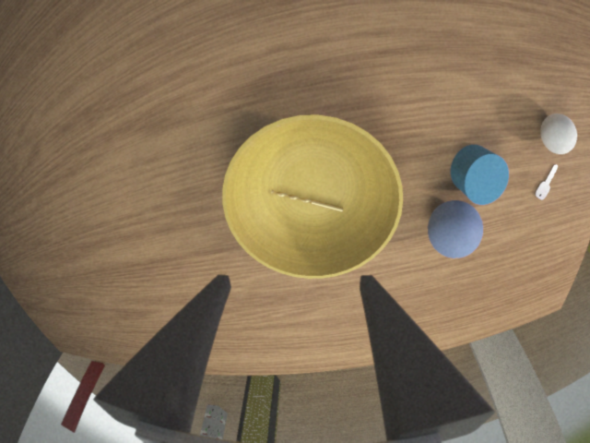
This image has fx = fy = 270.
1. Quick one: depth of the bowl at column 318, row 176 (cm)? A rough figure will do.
It's roughly 25 centimeters from the lens.
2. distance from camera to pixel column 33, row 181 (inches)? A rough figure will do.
Somewhere near 11 inches.
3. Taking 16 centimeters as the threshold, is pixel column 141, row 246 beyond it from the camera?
Yes
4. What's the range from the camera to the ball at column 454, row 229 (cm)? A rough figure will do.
Depth: 21 centimeters.
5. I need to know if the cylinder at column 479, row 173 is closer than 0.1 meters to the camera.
No
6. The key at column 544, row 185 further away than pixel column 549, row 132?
Yes
